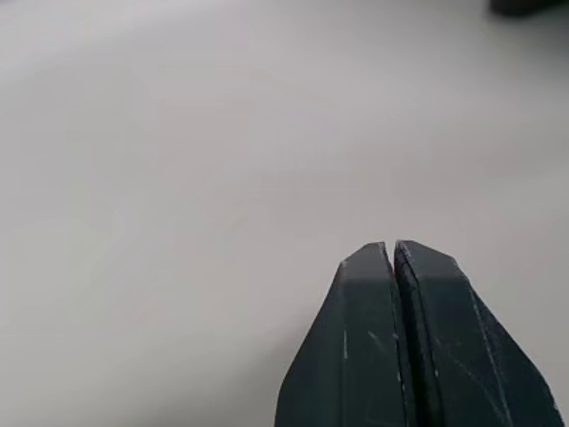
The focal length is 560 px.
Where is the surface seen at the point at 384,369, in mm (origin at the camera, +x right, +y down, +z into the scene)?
(11, 18, 63)

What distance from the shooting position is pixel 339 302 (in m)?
0.074

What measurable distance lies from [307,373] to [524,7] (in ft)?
0.787

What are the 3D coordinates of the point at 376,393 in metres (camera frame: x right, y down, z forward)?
(0.010, 0.020, 0.060)

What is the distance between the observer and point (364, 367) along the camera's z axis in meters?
0.063

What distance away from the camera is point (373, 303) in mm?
72

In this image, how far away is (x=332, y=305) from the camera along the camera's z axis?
0.074m

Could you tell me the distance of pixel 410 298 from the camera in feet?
0.238

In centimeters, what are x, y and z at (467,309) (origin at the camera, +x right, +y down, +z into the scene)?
(2.3, 1.2, 6.9)

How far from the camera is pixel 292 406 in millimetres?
63

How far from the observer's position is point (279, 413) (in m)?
0.063

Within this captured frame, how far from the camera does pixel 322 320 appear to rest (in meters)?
0.072

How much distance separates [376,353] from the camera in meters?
0.065
